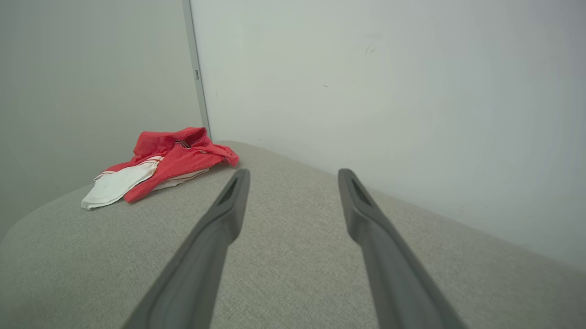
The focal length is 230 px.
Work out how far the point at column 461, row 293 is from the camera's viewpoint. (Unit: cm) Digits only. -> 24.5
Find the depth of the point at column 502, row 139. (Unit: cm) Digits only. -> 40.8
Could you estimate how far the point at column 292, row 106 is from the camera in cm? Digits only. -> 70.2
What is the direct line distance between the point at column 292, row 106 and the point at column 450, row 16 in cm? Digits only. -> 43.2
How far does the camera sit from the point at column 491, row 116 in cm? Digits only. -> 40.8
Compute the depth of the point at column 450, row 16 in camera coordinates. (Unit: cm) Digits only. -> 39.9
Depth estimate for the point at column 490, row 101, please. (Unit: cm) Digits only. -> 40.2
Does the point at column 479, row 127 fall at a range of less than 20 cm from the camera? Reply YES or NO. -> NO
